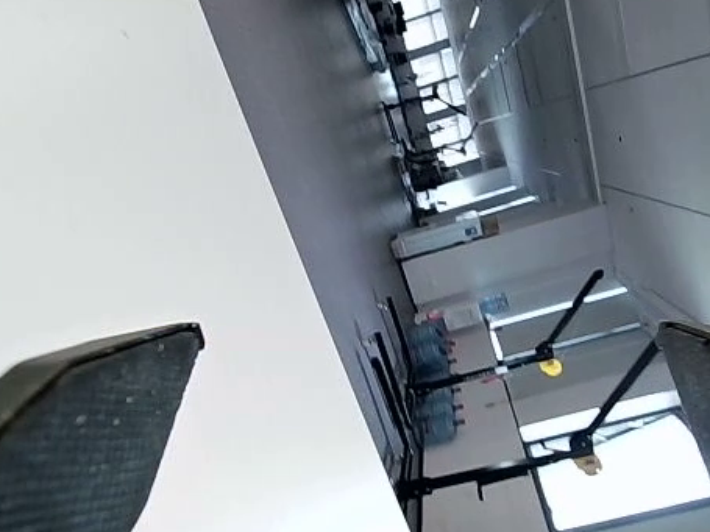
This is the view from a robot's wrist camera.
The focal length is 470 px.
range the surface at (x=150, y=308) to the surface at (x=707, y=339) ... 22.4 cm
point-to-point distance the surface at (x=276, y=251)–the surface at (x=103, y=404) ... 31.8 cm
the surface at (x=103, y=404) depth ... 7.6 cm
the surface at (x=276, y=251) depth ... 39.1 cm
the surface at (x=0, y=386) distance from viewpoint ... 6.8 cm
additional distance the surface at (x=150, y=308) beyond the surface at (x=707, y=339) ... 16.1 cm
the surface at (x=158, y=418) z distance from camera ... 9.1 cm
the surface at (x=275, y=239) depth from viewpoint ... 39.5 cm
